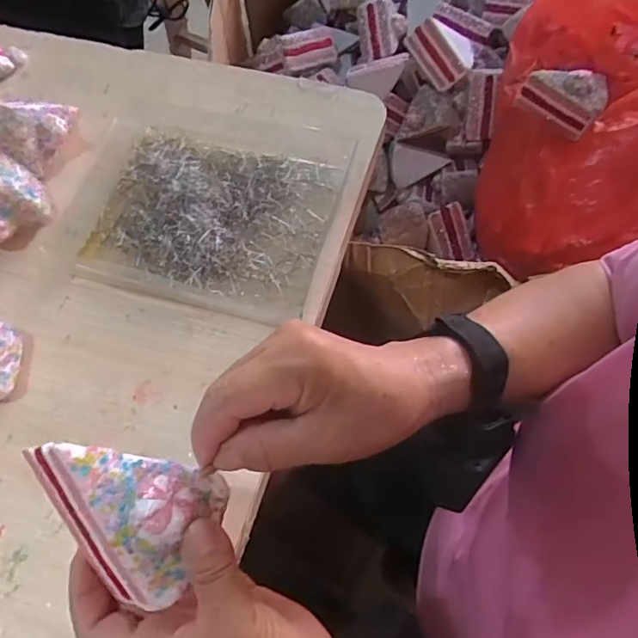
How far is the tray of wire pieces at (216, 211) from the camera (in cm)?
45.9
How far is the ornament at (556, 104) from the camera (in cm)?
67.7
